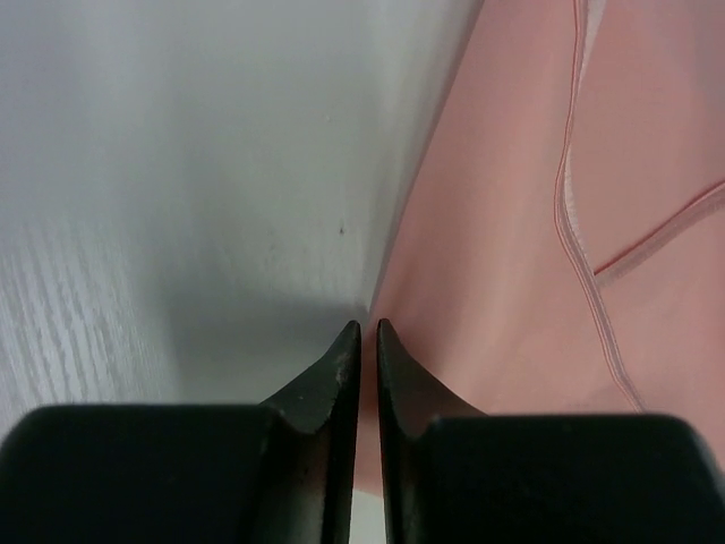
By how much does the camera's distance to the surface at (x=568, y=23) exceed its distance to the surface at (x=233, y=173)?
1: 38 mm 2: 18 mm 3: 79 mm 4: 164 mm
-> 1: 38 mm
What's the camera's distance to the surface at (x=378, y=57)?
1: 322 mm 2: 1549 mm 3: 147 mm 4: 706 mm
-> 3: 147 mm
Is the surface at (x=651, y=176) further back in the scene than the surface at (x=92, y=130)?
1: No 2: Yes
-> 2: Yes
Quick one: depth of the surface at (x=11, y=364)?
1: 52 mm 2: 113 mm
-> 2: 113 mm
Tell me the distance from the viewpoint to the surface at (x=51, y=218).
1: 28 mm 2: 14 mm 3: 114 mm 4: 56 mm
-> 3: 114 mm
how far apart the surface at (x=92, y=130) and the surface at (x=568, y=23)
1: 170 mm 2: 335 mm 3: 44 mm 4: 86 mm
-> 1: 170 mm
